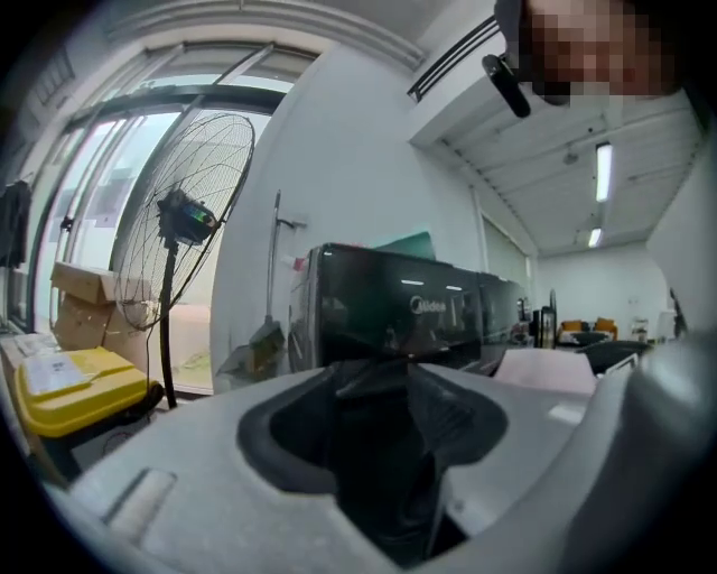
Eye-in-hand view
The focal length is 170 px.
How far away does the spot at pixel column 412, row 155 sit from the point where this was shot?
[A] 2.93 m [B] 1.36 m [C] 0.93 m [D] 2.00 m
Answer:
[B]
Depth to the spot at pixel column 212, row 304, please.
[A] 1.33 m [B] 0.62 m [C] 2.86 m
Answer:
[B]
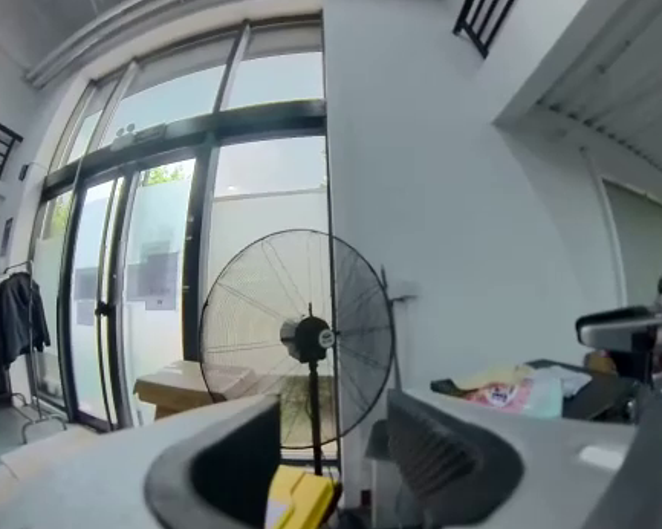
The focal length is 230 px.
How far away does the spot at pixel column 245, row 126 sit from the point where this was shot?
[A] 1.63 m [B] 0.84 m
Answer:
[A]
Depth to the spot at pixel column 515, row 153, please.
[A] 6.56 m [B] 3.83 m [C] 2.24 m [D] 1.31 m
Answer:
[D]
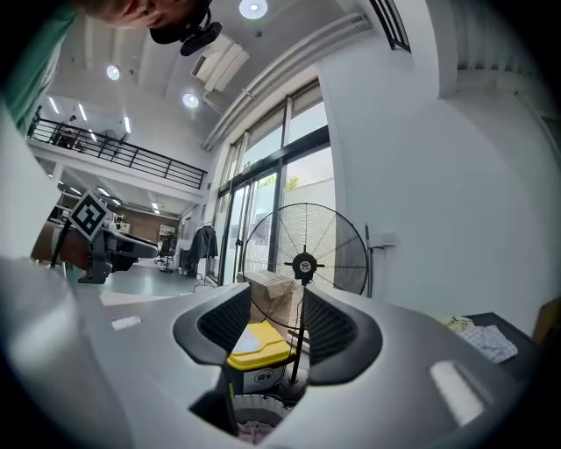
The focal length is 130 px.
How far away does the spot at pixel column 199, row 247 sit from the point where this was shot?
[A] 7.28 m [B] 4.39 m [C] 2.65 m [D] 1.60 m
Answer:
[C]
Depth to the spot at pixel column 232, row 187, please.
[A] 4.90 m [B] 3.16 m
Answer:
[B]
